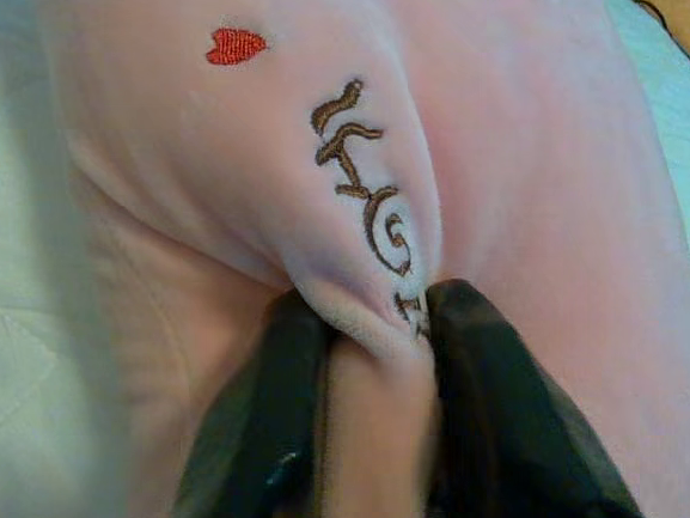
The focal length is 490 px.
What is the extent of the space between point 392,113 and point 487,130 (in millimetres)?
35

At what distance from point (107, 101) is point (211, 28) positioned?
2.5 centimetres

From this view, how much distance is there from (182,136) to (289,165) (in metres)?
0.021

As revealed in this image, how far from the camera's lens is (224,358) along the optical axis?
0.097 metres

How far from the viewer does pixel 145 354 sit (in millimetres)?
109

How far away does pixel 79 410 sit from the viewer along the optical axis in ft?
0.519

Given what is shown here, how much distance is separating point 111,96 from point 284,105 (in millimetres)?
35

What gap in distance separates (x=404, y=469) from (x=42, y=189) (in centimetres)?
18.5

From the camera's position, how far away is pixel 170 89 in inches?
3.27

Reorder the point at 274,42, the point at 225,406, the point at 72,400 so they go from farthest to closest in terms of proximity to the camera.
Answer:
the point at 72,400, the point at 274,42, the point at 225,406

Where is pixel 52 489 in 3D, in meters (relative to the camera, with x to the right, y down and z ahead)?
(-0.088, 0.069, 0.145)

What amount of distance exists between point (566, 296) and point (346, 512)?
0.226 feet

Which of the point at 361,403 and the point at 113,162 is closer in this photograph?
the point at 361,403

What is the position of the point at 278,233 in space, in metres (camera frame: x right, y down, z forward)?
(-0.011, -0.004, 0.078)

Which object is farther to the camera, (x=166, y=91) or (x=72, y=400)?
(x=72, y=400)

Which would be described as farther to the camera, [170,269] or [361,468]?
[170,269]

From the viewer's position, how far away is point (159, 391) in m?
0.106

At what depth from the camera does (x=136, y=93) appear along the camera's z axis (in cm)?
8.7

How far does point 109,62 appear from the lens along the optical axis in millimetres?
89

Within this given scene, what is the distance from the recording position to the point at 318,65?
85mm

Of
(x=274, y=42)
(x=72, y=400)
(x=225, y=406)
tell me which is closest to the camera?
(x=225, y=406)

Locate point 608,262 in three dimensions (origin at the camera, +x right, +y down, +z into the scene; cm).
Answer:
(6.2, 0.1, 11.6)

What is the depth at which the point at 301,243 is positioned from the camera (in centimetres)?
7.6
